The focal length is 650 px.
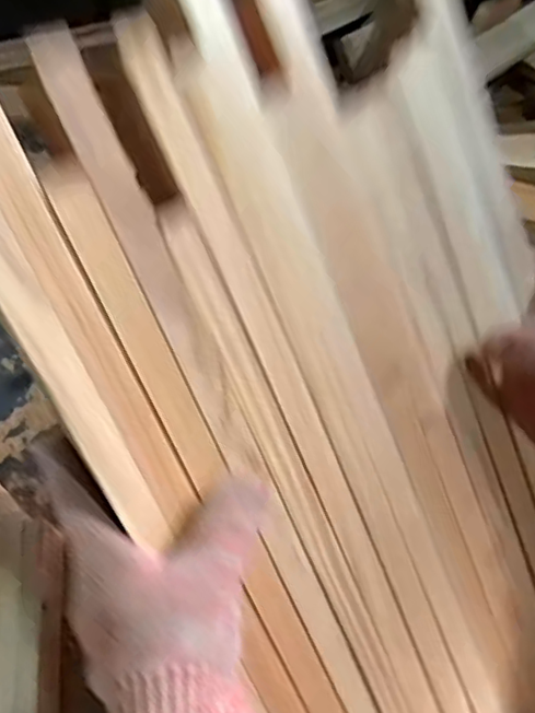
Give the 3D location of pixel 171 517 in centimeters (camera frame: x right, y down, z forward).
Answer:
(-4.6, 7.9, 31.2)

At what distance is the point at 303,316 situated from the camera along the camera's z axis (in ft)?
1.12

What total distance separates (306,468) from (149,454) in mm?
85

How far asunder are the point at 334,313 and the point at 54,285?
0.454 ft

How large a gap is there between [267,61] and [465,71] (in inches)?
4.50

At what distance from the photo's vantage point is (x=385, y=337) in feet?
1.19

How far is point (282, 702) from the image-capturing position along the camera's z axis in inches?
13.51

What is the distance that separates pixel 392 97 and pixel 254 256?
0.389ft

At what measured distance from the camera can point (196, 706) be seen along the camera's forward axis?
0.26 metres

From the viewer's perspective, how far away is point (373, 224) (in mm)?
354

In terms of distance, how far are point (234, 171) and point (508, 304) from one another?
18.1 centimetres

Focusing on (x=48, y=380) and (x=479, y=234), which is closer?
(x=48, y=380)

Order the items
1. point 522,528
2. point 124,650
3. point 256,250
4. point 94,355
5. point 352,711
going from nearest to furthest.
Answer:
point 124,650
point 94,355
point 256,250
point 352,711
point 522,528

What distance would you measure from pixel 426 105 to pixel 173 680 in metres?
0.32

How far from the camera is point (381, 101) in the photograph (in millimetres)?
356

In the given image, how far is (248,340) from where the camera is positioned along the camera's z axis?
327 millimetres

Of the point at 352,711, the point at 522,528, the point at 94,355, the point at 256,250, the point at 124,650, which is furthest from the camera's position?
the point at 522,528

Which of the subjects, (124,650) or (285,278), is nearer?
(124,650)

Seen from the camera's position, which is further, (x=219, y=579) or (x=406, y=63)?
(x=406, y=63)

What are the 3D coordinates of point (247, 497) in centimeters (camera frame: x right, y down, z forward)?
(-0.9, 6.7, 30.2)

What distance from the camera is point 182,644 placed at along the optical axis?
266 millimetres

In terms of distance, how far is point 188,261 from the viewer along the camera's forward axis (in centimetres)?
31.3

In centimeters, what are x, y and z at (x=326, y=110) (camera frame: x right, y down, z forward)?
(3.1, -12.2, 34.5)
